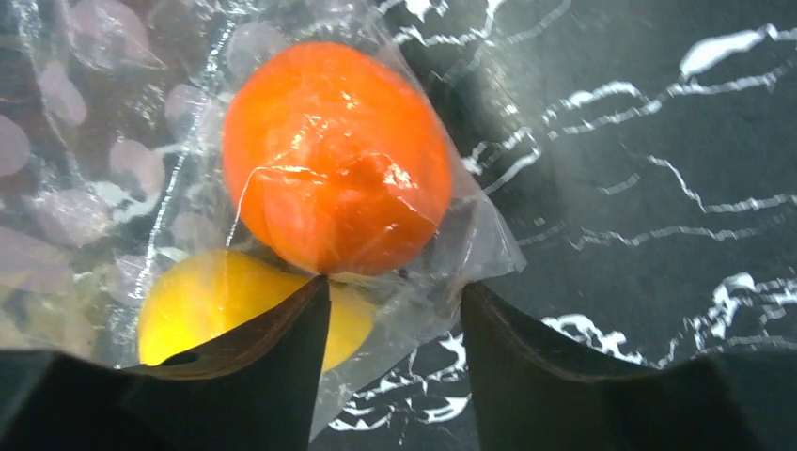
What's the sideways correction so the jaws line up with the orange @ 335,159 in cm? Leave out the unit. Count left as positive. 1.7
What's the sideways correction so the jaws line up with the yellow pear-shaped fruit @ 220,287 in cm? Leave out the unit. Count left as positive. 6.8
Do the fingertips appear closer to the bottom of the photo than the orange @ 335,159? yes
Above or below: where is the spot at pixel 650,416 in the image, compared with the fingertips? below
